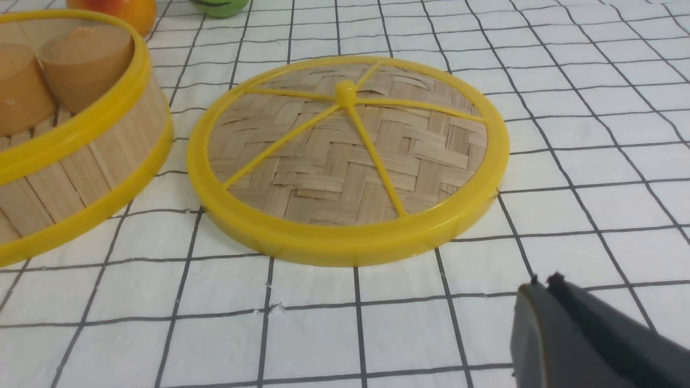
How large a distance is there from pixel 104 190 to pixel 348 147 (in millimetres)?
154

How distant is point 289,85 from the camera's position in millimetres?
374

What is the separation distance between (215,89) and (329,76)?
0.370 feet

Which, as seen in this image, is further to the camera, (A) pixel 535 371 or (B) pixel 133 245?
(B) pixel 133 245

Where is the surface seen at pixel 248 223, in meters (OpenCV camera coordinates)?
(-0.061, 0.012, 0.280)

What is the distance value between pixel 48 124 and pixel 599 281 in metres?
0.37

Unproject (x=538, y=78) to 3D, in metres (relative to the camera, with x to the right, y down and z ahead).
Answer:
(0.154, -0.105, 0.413)

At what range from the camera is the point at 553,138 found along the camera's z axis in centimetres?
35.2

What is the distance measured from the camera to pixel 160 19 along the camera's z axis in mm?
540

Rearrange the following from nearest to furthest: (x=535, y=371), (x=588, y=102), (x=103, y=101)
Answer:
(x=535, y=371) < (x=103, y=101) < (x=588, y=102)

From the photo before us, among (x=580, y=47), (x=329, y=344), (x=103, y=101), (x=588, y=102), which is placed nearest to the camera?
(x=329, y=344)

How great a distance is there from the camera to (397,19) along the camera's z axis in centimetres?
51.0

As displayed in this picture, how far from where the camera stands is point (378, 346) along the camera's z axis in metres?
0.24

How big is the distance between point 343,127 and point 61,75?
197mm

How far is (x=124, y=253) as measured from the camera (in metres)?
0.29

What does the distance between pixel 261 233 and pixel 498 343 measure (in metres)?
0.14

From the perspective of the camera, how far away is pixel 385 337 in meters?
0.24

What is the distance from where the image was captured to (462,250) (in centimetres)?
28.1

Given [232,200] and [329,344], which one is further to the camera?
[232,200]

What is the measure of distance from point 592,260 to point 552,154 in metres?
0.10

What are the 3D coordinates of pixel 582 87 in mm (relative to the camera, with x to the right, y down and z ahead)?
(185, -94, 400)

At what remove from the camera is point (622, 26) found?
47.3 centimetres

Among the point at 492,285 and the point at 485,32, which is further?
the point at 485,32
